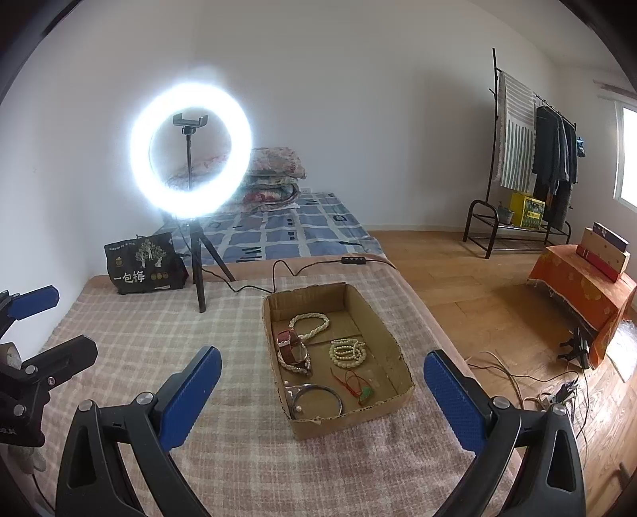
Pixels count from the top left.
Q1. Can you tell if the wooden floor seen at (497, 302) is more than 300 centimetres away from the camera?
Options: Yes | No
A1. No

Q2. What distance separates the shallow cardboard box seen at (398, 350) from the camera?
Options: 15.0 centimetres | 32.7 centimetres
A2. 32.7 centimetres

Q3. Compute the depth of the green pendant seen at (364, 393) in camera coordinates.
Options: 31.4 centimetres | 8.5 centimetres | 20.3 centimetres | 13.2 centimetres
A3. 31.4 centimetres

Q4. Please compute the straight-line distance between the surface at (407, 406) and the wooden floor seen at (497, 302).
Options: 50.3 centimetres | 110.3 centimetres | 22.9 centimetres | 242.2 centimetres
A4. 110.3 centimetres

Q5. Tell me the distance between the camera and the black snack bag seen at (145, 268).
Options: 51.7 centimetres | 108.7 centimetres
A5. 51.7 centimetres

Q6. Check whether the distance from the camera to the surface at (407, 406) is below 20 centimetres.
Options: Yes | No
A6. No

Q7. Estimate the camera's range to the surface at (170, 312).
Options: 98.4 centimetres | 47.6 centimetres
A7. 47.6 centimetres

